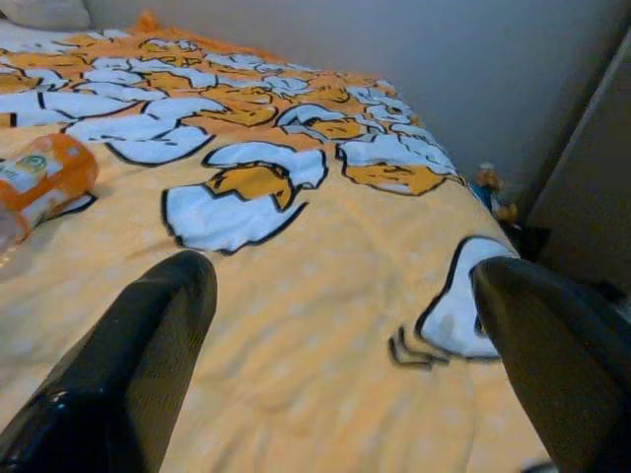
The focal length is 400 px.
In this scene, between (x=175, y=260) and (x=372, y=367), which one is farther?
(x=372, y=367)

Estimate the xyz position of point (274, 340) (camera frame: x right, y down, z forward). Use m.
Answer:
(-0.026, 0.068, 0.256)

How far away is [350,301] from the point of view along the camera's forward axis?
0.973 feet

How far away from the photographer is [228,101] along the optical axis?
2.278 feet

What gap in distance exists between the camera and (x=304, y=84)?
920 millimetres

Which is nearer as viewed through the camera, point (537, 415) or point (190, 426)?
point (537, 415)

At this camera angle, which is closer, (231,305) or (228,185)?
(231,305)

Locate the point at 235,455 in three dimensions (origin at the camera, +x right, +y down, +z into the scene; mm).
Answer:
(-40, 110, 200)

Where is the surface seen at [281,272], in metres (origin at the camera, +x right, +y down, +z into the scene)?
(-0.026, 0.030, 0.308)

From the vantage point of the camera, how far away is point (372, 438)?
0.217 meters

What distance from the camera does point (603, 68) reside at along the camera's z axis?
1154 millimetres

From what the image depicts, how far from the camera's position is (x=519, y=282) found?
8.6 centimetres

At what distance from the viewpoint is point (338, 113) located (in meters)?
0.734

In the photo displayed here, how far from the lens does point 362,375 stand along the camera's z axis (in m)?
0.247

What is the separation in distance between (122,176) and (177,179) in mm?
51

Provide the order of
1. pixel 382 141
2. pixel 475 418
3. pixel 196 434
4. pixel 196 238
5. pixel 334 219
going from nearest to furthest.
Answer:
pixel 196 434 < pixel 475 418 < pixel 196 238 < pixel 334 219 < pixel 382 141

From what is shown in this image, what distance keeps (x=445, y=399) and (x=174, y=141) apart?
394 mm

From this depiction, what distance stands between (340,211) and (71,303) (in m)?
0.240

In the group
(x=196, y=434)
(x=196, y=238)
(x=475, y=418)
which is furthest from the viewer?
(x=196, y=238)

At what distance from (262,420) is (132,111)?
19.63 inches

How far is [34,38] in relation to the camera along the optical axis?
0.870 metres

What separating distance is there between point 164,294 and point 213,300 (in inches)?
1.30

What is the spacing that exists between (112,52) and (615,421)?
1051mm
